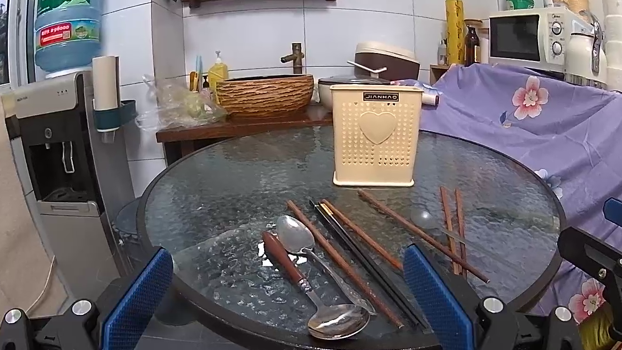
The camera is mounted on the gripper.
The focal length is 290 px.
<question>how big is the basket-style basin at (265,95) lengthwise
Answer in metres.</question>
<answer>0.365 m.</answer>
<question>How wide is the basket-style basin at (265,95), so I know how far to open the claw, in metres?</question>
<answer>0.144 m.</answer>
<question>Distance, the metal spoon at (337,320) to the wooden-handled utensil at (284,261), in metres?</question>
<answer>0.097 m.</answer>
